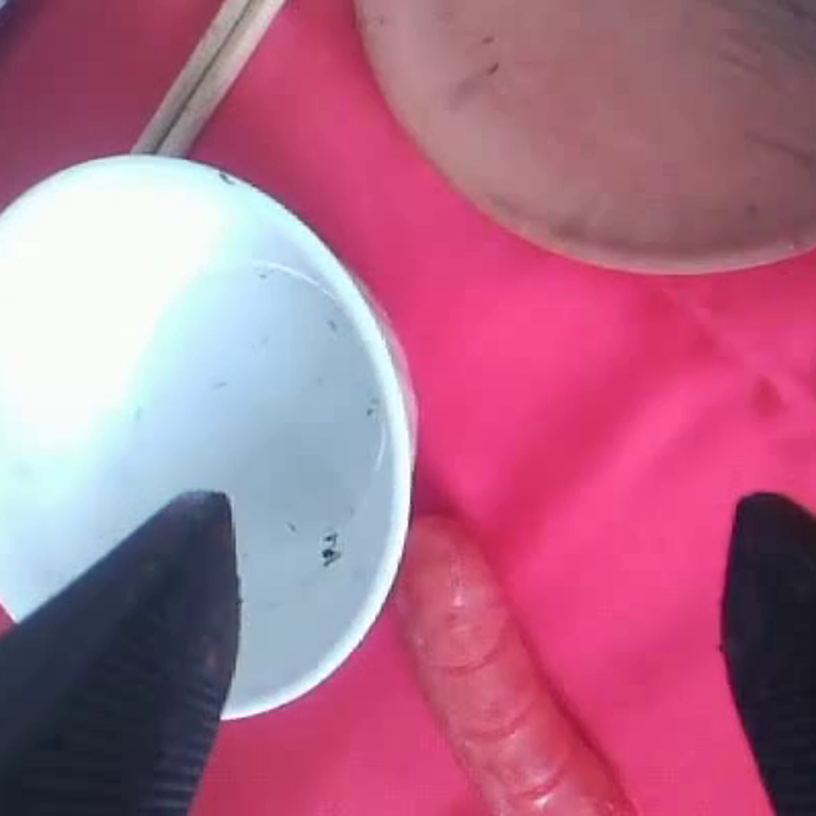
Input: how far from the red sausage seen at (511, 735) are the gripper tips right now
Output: I estimate 13.4 centimeters.
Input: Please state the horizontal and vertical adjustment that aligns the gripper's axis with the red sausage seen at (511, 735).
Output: It's 0.7 centimeters to the right and 10.6 centimeters down in the gripper's frame.
